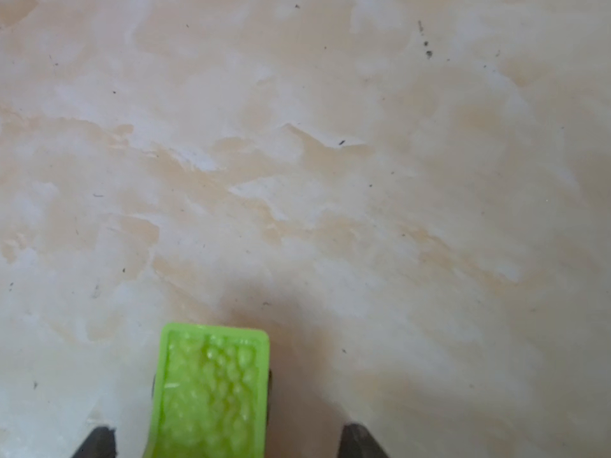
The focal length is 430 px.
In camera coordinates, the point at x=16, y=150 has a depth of 0.137 m.
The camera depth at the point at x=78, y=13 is 0.153 m.
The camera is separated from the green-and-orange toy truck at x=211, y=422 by 0.091 m.
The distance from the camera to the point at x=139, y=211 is 0.133 m.
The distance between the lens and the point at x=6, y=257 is 0.127 m.
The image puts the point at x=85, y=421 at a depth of 0.116 m.
